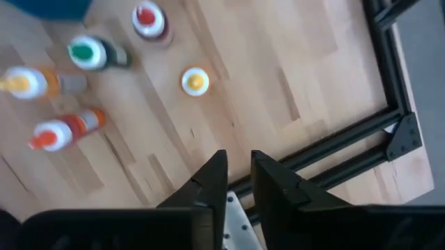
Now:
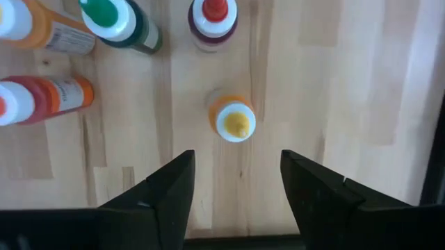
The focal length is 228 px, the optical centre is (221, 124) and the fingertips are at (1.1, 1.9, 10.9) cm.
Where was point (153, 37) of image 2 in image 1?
[122, 55]
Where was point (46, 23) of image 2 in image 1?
[54, 77]
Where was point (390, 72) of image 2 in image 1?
out of view
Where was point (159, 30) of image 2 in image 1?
[125, 48]
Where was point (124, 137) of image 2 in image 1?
[137, 134]
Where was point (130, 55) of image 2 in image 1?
[113, 76]
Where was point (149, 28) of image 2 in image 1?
[115, 49]
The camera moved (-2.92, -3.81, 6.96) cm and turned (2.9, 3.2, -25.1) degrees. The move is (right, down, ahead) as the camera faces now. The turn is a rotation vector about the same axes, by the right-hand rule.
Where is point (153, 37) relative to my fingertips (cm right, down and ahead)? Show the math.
Match in image 1: (122, 55)
Lens distortion: small
Corrected for the turn = (122, 55) rotated by (-2.9, -3.2, 25.1) degrees = (146, 28)
Shift in y = 28 - 37 = -9 px, too small to triangulate
Depth by eye ≈ 18.6 cm
Right of the camera = (x - centre x) * depth / focal length = (153 - 221) * 18.6 / 228 = -5.5 cm
Down from the camera = (y - centre y) * depth / focal length = (37 - 124) * 18.6 / 228 = -7.1 cm
From the fingertips = (right, down, depth) - fingertips = (-5.5, -7.1, 18.6) - (1.1, 1.9, 10.9) = (-6.6, -9.0, 7.7) cm
Between the fingers? no
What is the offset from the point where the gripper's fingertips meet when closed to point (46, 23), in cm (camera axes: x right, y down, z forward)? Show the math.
Match in image 1: (54, 77)
Lens distortion: small
Corrected for the turn = (54, 77) rotated by (-2.9, -3.2, 25.1) degrees = (72, 17)
Shift in x = 72 - 46 = 26 px
Pixels from centre = 72 - 221 = -149 px
Depth = (focal length * move right - pixels from centre * move ahead) / shift = (228 * (-2.92) - (-149) * 6.96) / 26 = (-665.76 - (-1037.04)) / 26 = 371.28 / 26 = 14.3 cm
Right of the camera = (x - centre x) * depth / focal length = (46 - 221) * 14.3 / 228 = -11.0 cm
Down from the camera = (y - centre y) * depth / focal length = (23 - 124) * 14.3 / 228 = -6.3 cm
From the fingertips = (right, down, depth) - fingertips = (-11.0, -6.3, 14.3) - (1.1, 1.9, 10.9) = (-12.1, -8.2, 3.4) cm
Between the fingers? no
